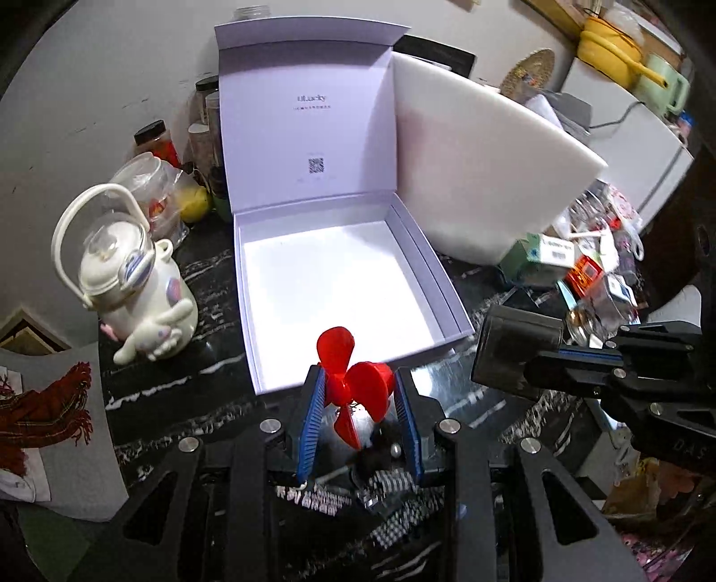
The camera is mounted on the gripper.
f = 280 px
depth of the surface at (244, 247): 34.6cm
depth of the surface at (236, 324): 29.8cm
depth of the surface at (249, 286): 31.9cm
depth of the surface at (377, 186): 35.0cm
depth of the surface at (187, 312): 20.7cm
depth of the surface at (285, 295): 32.1cm
